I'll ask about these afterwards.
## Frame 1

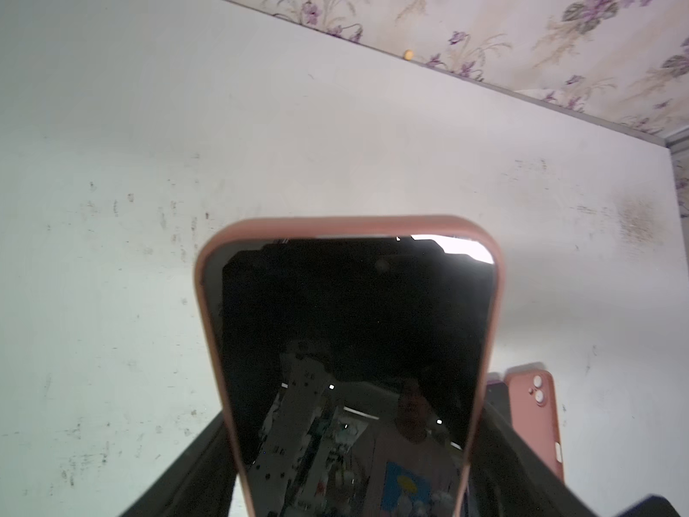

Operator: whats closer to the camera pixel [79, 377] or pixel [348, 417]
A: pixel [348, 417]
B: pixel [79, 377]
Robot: A
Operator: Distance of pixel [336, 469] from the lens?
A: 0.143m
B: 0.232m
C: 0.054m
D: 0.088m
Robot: D
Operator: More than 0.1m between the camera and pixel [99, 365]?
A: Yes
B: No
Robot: A
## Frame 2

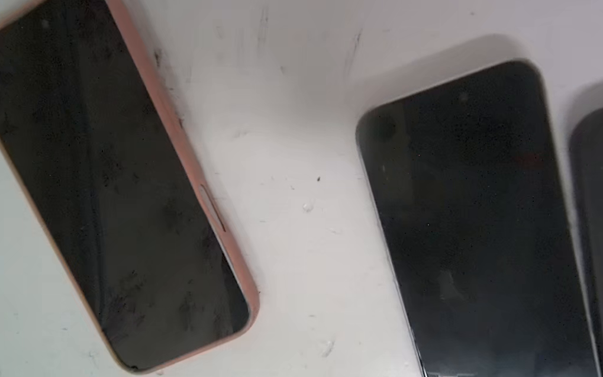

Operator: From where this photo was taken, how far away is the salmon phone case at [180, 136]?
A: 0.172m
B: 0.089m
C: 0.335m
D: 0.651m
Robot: A
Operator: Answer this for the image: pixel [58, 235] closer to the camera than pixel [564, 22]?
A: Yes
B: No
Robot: B
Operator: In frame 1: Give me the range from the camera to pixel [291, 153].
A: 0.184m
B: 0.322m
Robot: B
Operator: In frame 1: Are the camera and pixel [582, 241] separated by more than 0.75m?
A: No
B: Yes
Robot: A
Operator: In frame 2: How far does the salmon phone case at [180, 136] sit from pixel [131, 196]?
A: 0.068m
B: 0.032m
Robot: B
